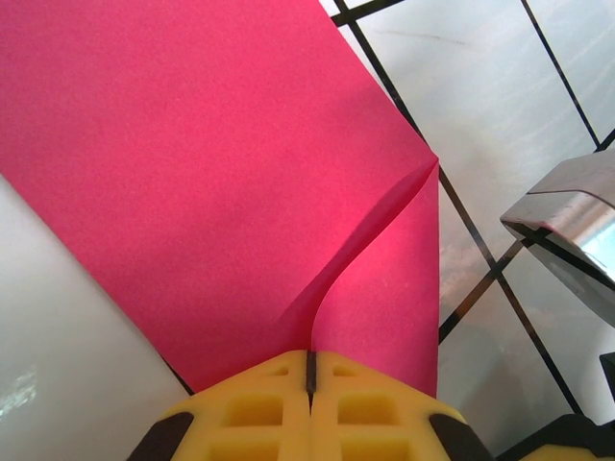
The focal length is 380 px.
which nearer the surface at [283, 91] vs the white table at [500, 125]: surface at [283, 91]
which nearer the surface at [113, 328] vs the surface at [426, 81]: surface at [113, 328]
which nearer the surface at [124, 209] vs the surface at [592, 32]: surface at [124, 209]
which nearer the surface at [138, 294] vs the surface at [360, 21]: surface at [138, 294]
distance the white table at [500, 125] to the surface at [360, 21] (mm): 69
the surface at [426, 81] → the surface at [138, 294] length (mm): 115
